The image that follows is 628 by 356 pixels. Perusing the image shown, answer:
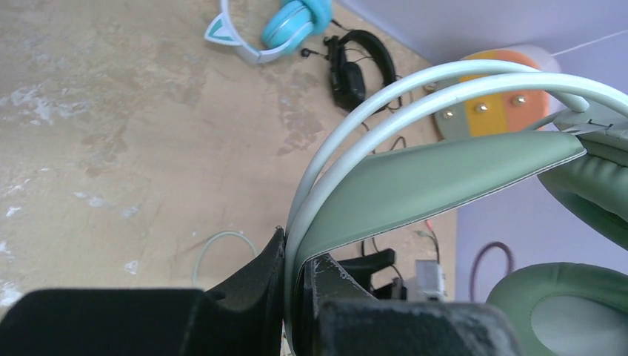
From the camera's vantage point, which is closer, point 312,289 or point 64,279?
point 312,289

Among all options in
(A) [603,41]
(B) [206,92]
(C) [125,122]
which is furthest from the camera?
(A) [603,41]

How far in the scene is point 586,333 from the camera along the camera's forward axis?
16.6 cm

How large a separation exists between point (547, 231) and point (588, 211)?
711mm

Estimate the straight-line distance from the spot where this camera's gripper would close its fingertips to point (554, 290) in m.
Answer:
0.154

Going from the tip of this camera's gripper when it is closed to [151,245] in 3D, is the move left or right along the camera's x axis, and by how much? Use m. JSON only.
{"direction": "left", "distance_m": 0.212}

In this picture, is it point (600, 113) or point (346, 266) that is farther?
point (346, 266)

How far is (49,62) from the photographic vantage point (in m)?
0.361

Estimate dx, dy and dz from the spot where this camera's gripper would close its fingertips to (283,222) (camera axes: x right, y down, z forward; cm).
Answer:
(-5.2, 4.5, 39.0)

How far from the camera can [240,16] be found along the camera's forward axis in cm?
51.1

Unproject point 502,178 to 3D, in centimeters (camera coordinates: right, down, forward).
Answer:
(6.4, -0.1, 11.0)

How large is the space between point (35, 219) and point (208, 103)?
250mm

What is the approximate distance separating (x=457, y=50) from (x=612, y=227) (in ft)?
2.543

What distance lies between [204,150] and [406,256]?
0.506 metres

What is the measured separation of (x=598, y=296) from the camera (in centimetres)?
17.5

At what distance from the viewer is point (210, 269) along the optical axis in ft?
1.506

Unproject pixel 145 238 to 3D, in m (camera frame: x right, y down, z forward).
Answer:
(-0.225, 0.074, 0.410)

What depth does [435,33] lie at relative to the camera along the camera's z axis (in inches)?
29.49

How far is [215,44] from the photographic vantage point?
19.01 inches

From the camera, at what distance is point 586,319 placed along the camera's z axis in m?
0.170

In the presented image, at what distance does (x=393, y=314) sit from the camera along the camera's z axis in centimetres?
3.4

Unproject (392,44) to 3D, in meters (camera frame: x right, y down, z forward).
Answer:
(0.175, -0.324, 0.752)

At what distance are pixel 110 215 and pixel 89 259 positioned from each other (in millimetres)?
55

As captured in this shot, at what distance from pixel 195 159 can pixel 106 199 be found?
4.73 inches

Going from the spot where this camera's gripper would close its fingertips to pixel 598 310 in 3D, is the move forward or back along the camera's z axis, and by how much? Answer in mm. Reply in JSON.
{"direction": "forward", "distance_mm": 24}

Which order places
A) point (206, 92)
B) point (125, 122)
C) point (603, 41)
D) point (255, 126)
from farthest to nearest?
point (603, 41) > point (255, 126) > point (206, 92) > point (125, 122)

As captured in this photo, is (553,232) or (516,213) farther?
(516,213)
